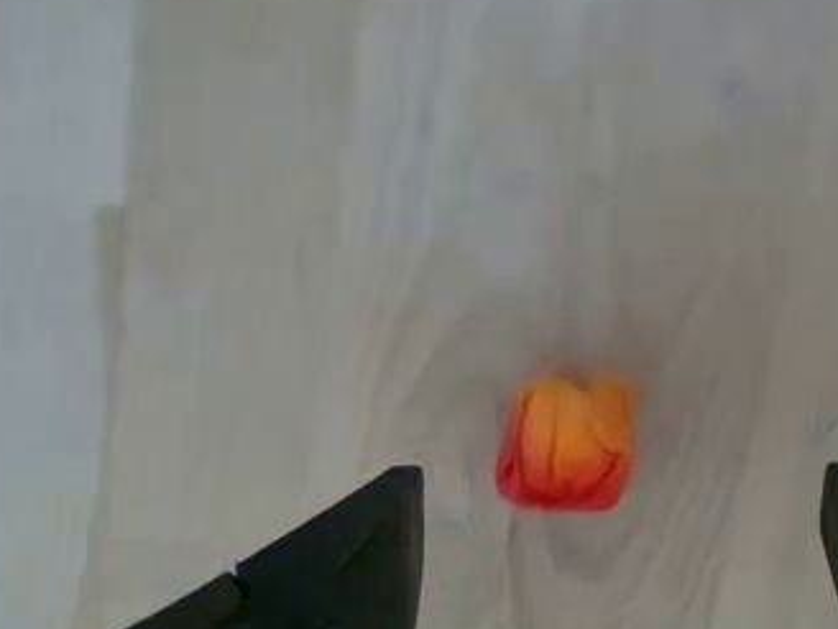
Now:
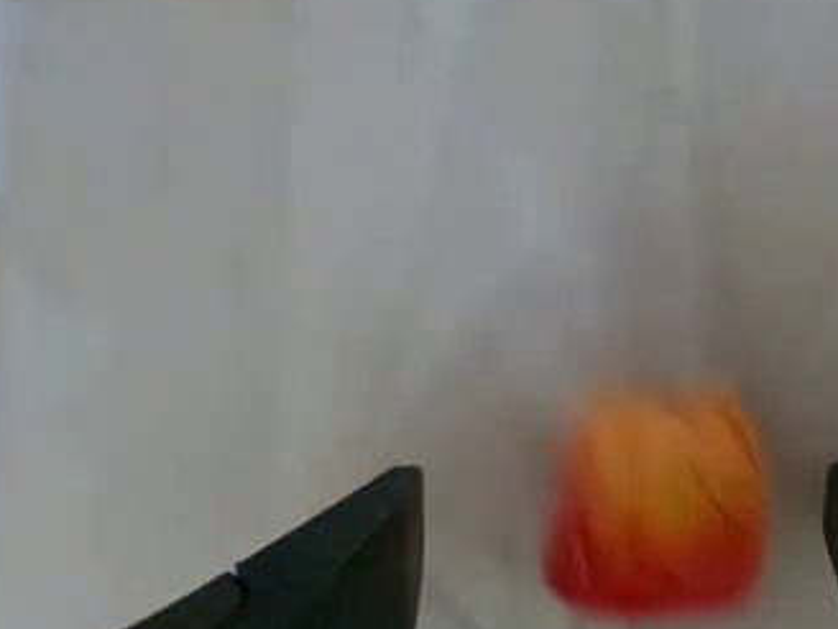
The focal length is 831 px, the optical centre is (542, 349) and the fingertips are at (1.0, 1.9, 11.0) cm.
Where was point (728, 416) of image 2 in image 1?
[618, 394]
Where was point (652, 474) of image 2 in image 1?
[565, 424]
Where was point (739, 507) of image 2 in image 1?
[619, 449]
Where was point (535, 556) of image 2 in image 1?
[487, 469]
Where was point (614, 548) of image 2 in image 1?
[538, 468]
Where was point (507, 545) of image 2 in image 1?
[468, 462]
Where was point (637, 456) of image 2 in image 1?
[556, 412]
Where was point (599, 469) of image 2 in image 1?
[531, 418]
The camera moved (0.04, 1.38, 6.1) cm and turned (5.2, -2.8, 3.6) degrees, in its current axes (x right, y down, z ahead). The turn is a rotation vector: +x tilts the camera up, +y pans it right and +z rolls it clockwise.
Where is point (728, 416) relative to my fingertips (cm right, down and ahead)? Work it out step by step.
Same point in image 1: (618, 394)
Lens distortion: small
With the camera's turn undone = (618, 394) rotated by (-5.2, 2.8, -3.6) degrees = (665, 464)
Shift in x = 665 - 728 = -63 px
Pixels from centre = 665 - 542 = 123 px
Depth = (focal length * move right - pixels from centre * move ahead) / shift = (831 * 0.04 - 123 * 6.1) / (-63) = (33.24 - 750.3) / (-63) = -717.06 / (-63) = 11.4 cm
Right of the camera = (x - centre x) * depth / focal length = (728 - 542) * 11.4 / 831 = 2.6 cm
Down from the camera = (y - centre y) * depth / focal length = (416 - 349) * 11.4 / 831 = 0.9 cm
Offset = (right, down, depth) - fingertips = (2.6, 0.9, 11.4) - (1.0, 1.9, 11.0) = (1.6, -1.0, 0.4) cm
Would the fingertips close on that exact spot? maybe
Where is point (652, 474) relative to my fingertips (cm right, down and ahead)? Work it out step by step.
Same point in image 1: (565, 424)
Lens distortion: small
With the camera's turn undone = (565, 424) rotated by (-5.2, 2.8, -3.6) degrees = (613, 498)
Shift in x = 613 - 652 = -39 px
Pixels from centre = 613 - 542 = 71 px
Depth = (focal length * move right - pixels from centre * move ahead) / shift = (831 * 0.04 - 71 * 6.1) / (-39) = (33.24 - 433.1) / (-39) = -399.86 / (-39) = 10.3 cm
Right of the camera = (x - centre x) * depth / focal length = (652 - 542) * 10.3 / 831 = 1.4 cm
Down from the camera = (y - centre y) * depth / focal length = (474 - 349) * 10.3 / 831 = 1.5 cm
Offset = (right, down, depth) - fingertips = (1.4, 1.5, 10.3) - (1.0, 1.9, 11.0) = (0.4, -0.4, -0.7) cm
Would the fingertips close on that exact spot? yes
